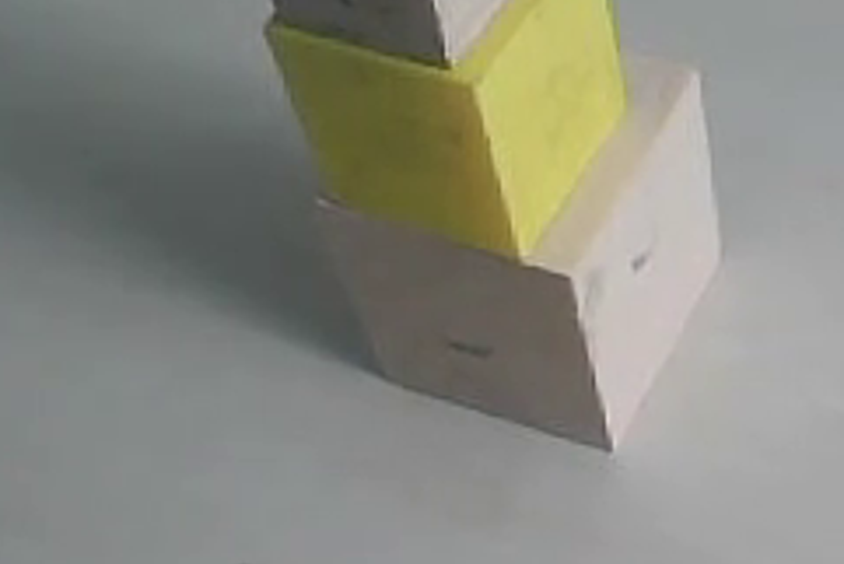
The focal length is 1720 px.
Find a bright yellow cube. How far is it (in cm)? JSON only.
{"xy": [467, 148], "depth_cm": 41.8}
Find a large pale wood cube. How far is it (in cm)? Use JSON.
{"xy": [555, 338], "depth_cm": 47.2}
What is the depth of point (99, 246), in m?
0.58
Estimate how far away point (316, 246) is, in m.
0.57
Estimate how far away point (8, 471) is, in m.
0.54
